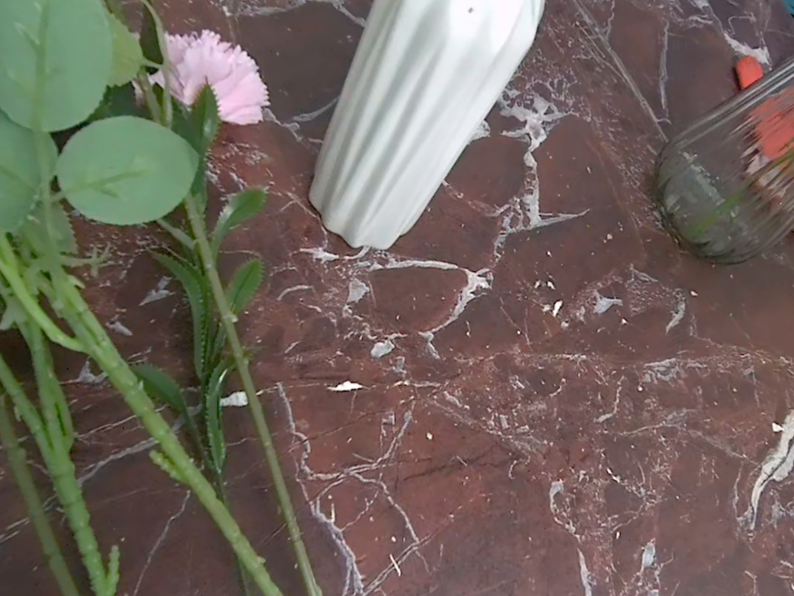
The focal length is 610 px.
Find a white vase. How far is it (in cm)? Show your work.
Pixel: (453, 22)
Endpoints: (371, 10), (508, 81)
Size in the image = √((508 - 371)² + (81 - 10)²) = 154 px
True size ≈ 5.7 cm
Depth = focal length × true size / size in the image = 610 × 5.7 / 154 = 22.6 cm
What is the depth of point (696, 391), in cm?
40.2
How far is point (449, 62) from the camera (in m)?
0.22
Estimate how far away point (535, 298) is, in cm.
37.3
